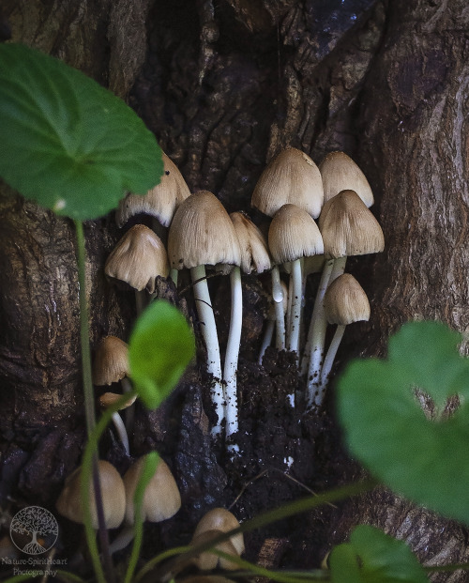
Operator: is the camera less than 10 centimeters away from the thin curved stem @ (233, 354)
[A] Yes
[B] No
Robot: B
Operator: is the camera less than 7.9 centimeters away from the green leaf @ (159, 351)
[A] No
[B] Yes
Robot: A
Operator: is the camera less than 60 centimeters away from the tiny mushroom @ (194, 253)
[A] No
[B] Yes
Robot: B
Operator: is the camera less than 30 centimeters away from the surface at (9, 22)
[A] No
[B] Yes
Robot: B
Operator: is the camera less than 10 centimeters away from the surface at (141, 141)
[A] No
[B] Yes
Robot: A
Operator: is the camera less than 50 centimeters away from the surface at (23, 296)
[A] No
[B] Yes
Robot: B
